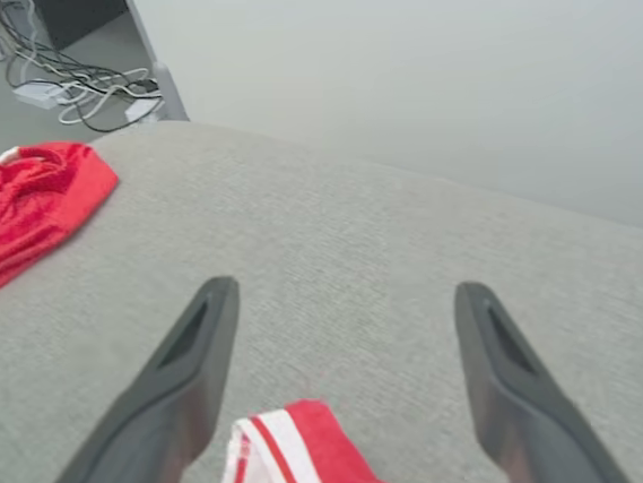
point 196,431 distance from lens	3.3 inches
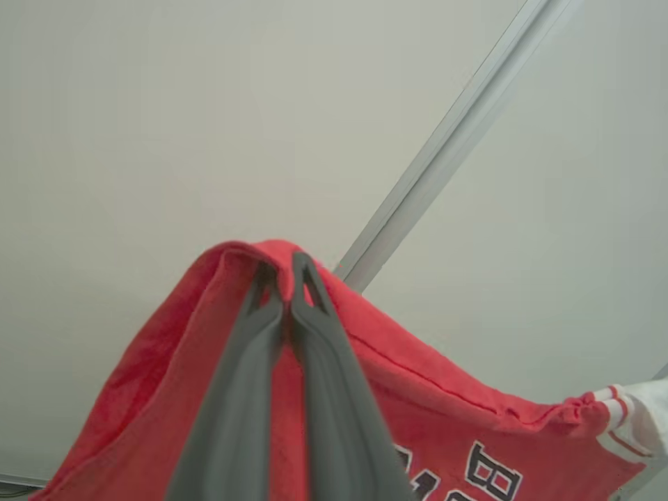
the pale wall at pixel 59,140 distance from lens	12.6 inches
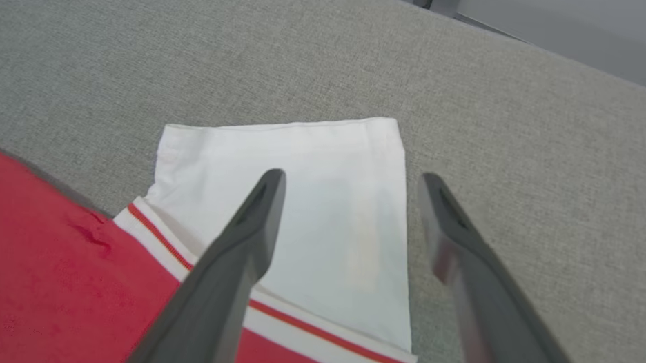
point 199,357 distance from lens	2.4 inches
